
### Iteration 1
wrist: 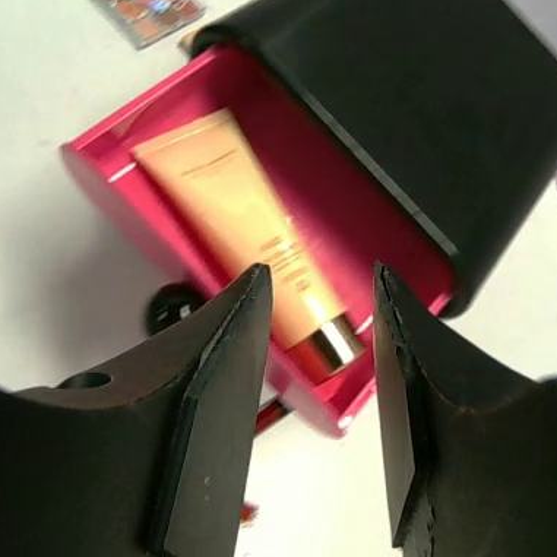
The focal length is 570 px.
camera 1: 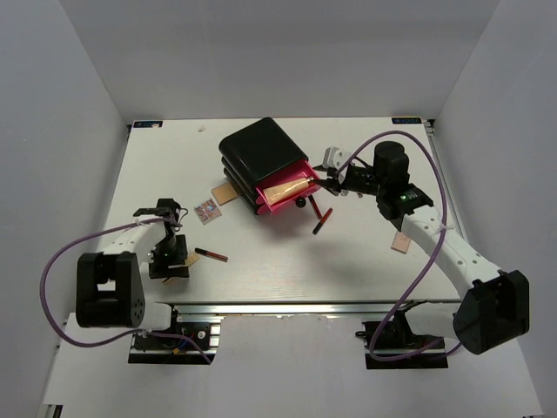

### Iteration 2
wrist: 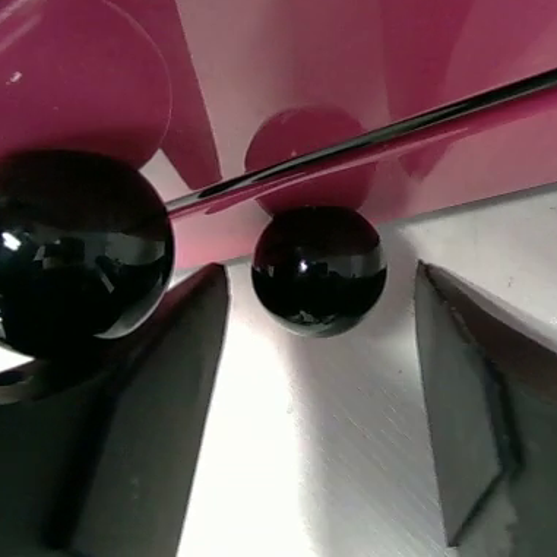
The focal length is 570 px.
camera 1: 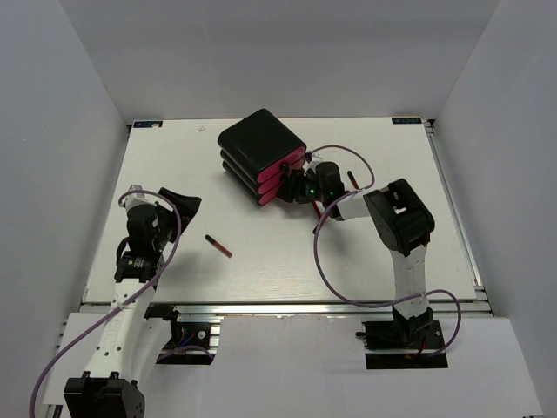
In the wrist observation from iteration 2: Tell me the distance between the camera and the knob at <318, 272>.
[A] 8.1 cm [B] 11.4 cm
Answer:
B
